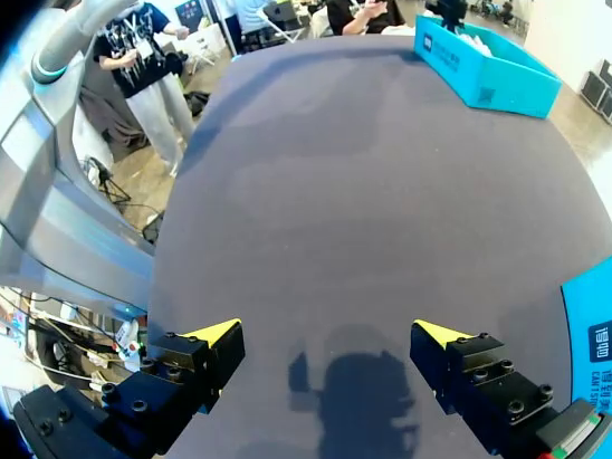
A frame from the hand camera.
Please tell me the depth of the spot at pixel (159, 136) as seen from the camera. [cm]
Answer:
126.2 cm.
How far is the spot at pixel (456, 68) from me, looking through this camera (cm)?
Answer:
36.4 cm.
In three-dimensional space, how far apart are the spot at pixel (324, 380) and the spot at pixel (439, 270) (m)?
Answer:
0.187 m.
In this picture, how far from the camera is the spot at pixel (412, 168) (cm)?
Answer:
32.4 cm.
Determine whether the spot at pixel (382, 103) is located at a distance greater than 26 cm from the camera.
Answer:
Yes.
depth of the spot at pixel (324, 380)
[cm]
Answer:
22.0 cm.
